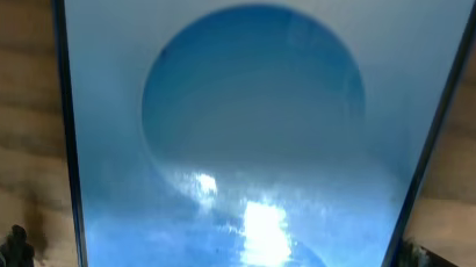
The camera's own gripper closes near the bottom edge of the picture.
end-effector offset to the phone @ [262, 36]: 1.0 cm to the right; 5.7 cm up; 0.1 cm back
